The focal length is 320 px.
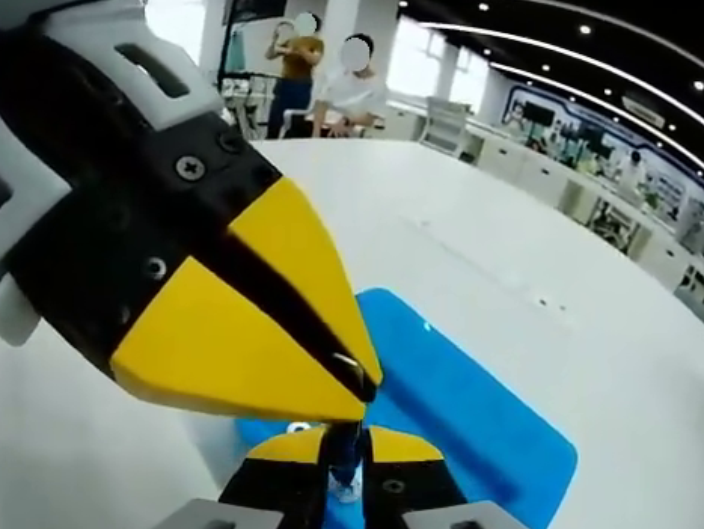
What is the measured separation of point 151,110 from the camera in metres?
0.050

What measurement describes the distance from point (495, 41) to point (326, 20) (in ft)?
9.738

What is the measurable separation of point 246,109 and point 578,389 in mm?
2330

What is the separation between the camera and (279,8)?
1231 mm

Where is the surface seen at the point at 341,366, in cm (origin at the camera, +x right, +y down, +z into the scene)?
(-0.2, 2.1, 6.4)

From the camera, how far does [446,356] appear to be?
181mm

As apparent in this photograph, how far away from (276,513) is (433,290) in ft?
0.940

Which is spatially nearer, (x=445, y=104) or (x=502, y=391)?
(x=502, y=391)

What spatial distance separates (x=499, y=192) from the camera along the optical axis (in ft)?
2.397

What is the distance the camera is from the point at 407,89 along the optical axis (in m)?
4.638

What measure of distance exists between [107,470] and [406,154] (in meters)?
0.883

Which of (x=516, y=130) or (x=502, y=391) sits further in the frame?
(x=516, y=130)

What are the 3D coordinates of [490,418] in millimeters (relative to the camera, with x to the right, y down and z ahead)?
(82, 90, 160)

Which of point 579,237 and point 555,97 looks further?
point 555,97

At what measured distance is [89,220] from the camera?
0.037 metres

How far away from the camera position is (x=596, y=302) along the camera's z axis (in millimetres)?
373

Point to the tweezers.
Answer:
(342, 473)

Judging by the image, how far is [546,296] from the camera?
355mm
